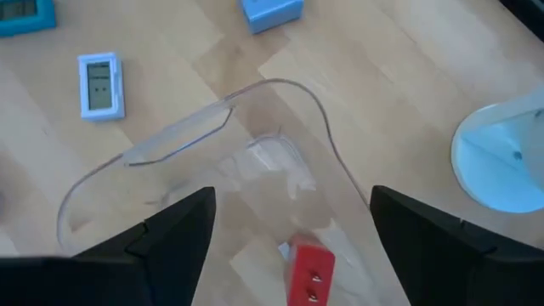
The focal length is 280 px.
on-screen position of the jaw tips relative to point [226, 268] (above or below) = above
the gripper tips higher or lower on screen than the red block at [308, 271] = higher
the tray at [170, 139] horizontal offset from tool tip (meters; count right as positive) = -0.11
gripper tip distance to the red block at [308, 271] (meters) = 0.11
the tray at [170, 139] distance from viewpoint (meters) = 0.27
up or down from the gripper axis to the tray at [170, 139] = down
